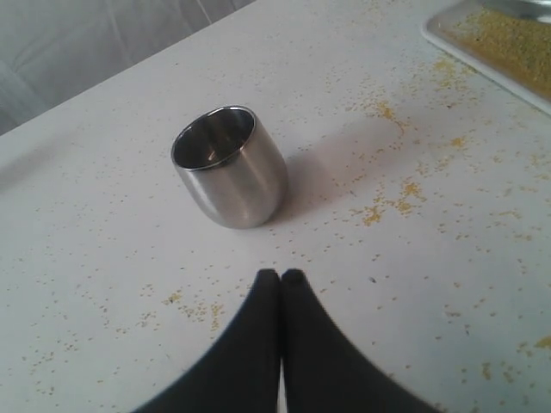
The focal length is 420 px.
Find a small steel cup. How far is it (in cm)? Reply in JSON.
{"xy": [230, 168], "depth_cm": 27.9}
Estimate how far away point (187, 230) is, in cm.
35.6
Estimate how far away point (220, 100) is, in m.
0.491
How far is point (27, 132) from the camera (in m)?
0.664
